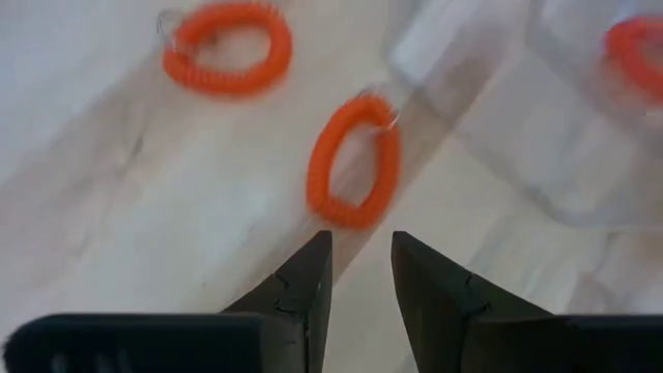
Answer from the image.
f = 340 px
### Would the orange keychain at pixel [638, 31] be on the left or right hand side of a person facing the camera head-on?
left

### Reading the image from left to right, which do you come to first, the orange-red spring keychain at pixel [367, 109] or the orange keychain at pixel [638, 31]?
the orange-red spring keychain

